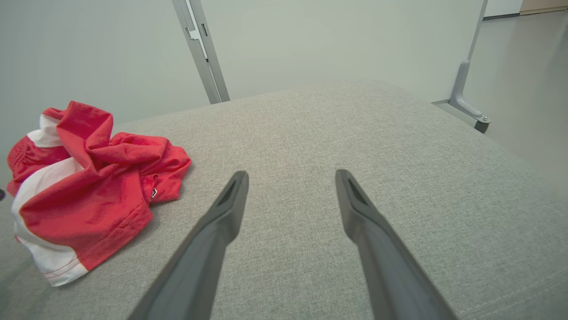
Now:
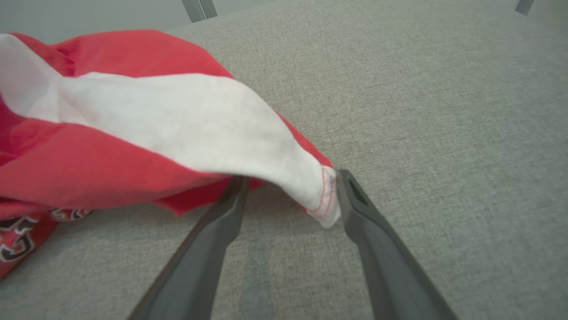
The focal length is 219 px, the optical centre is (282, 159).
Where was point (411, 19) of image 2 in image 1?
[352, 106]
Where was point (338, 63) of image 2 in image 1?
[309, 130]
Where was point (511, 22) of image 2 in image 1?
[410, 106]
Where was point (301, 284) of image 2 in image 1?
[288, 224]
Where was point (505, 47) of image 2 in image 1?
[401, 120]
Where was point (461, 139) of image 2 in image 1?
[367, 164]
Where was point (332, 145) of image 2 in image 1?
[304, 167]
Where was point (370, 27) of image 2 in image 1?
[328, 110]
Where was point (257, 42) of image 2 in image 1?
[263, 118]
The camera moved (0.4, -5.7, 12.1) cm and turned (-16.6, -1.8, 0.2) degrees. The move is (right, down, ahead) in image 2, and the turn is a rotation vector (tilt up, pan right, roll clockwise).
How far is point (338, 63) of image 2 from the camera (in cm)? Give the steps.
In image 1: (309, 130)
Lens distortion: small
Without the rotation = (309, 130) rotated by (16.6, 1.8, -0.2) degrees = (318, 60)
Parallax in x = 318 - 338 = -20 px
Pixels from centre = 318 - 282 = 36 px
Depth = (focal length · move right - pixels from centre · move ahead) / parallax = (219 · 0.4 - 36 · 12.1) / (-20) = (87.6 - 435.6) / (-20) = -348 / (-20) = 17.4 cm
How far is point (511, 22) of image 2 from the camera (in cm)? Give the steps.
In image 1: (410, 106)
Lens distortion: too large to triangulate
Estimated depth ≈ 19.5 cm
